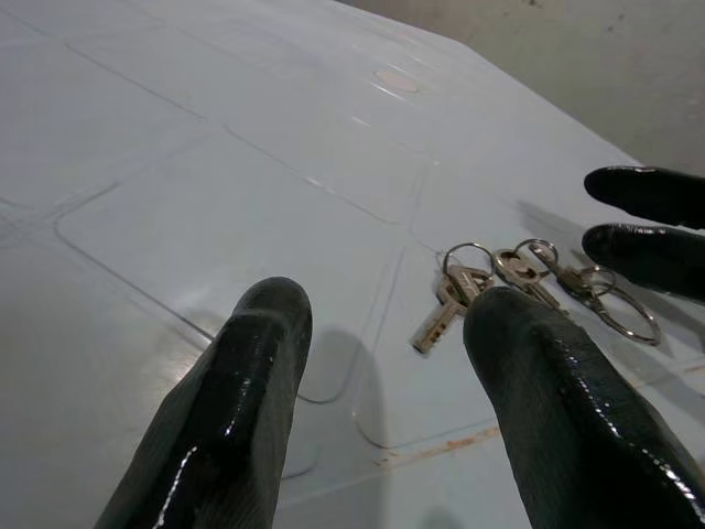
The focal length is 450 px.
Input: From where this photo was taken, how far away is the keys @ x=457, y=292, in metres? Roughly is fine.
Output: roughly 0.19 metres
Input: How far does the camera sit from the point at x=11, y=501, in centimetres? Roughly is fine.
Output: roughly 8 centimetres
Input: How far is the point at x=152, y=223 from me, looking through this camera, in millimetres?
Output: roughly 156 millimetres
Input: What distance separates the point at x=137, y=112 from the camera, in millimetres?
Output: roughly 216 millimetres
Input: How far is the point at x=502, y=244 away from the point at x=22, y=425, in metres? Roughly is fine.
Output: roughly 0.22 metres
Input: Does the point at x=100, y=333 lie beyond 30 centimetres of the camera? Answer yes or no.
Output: no
